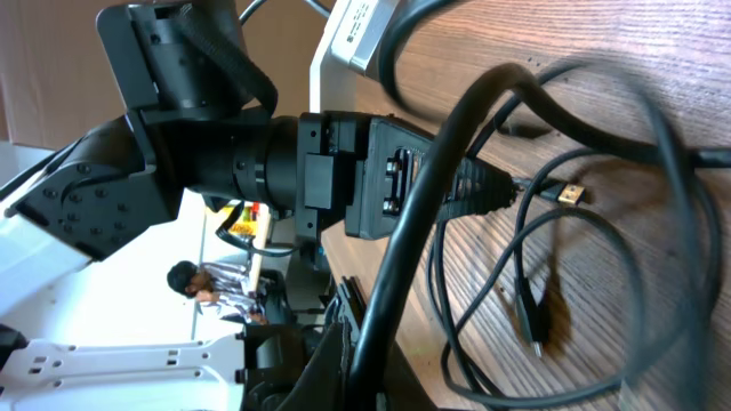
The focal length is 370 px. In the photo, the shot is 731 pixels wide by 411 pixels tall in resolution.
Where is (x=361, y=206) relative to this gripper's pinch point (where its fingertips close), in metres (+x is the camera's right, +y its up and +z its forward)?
(0.000, 0.034, 0.104)

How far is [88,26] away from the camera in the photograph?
2.151 ft

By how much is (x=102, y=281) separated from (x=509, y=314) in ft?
8.76

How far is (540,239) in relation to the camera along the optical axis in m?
0.26

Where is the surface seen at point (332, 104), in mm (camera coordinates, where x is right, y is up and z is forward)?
(-17, 59, 217)

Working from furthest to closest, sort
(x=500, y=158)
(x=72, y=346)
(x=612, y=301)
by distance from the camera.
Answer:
(x=72, y=346)
(x=500, y=158)
(x=612, y=301)

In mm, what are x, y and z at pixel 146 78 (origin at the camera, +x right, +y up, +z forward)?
(-115, 68, 197)

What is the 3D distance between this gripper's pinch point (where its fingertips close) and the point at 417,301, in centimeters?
31.0

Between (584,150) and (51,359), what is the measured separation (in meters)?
0.45

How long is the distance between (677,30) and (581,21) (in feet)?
0.21

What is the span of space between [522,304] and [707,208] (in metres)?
0.12

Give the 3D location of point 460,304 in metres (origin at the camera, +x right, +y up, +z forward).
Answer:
(0.088, -0.089, 0.328)

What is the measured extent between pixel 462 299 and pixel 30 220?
312 millimetres

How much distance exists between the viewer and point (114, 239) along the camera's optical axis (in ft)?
0.73

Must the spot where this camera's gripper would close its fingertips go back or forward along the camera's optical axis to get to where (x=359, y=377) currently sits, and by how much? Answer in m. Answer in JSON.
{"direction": "back", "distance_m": 0.026}

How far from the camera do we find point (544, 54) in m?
0.27

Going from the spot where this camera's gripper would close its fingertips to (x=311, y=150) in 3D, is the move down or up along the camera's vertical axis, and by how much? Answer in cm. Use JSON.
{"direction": "up", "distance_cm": 6.1}

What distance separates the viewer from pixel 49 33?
0.65 metres

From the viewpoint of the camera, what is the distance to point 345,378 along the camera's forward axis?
2.69 inches

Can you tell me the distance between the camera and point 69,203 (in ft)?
0.68

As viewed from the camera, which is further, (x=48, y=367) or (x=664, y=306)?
(x=48, y=367)

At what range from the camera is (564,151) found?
0.813 feet

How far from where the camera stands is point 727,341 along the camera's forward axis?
16.3 centimetres

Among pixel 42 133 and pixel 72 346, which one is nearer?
pixel 72 346

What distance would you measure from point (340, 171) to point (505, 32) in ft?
0.74

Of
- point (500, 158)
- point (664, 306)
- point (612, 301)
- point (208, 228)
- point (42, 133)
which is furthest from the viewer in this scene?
point (208, 228)

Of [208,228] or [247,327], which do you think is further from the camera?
[208,228]
